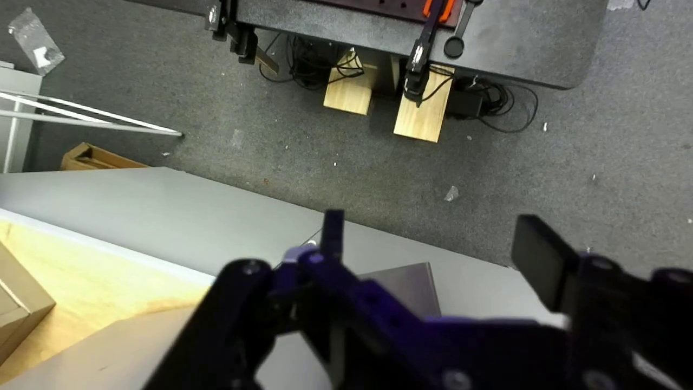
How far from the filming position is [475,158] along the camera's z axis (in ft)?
3.83

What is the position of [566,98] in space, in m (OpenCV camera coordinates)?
(0.615, -0.277, 1.124)

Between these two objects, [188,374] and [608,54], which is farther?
[608,54]

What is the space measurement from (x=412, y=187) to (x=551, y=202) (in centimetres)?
39.9

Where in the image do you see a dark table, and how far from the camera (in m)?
[530,45], 0.433 m

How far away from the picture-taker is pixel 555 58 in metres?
0.43

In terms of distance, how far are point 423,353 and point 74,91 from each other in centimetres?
160.2

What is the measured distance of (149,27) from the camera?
1.28m

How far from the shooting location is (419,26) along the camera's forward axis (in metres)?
0.44

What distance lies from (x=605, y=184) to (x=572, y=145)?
142 mm

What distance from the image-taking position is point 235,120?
125.3 centimetres

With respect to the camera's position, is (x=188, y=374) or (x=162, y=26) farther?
(x=162, y=26)

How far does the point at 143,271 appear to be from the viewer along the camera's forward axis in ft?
1.36

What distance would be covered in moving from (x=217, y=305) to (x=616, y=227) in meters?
1.30

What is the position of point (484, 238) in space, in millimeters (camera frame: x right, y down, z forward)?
(402, 124, 1178)

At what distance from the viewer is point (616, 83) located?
3.625 feet

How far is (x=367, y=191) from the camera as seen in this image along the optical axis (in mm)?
1211

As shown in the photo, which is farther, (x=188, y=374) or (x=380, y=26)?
(x=380, y=26)
